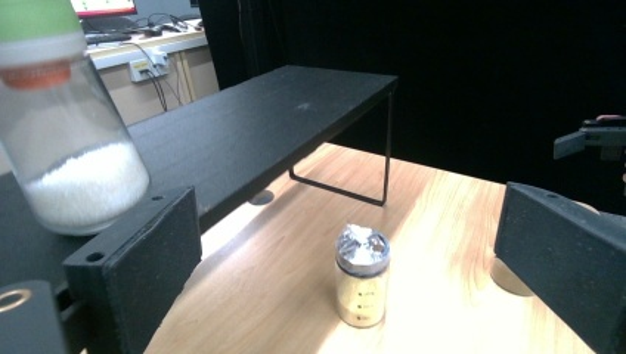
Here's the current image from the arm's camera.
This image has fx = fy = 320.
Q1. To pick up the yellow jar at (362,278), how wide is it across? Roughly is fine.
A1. About 2 inches.

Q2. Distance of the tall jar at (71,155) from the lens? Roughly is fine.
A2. Its depth is about 7 inches.

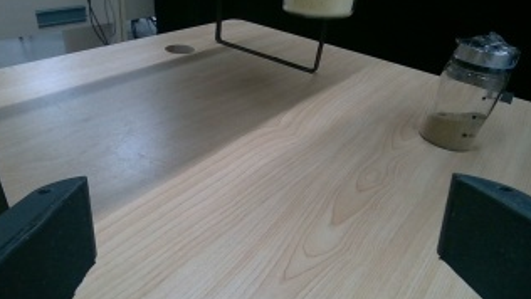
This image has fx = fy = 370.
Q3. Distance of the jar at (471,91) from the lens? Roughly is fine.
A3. Its depth is about 16 inches.

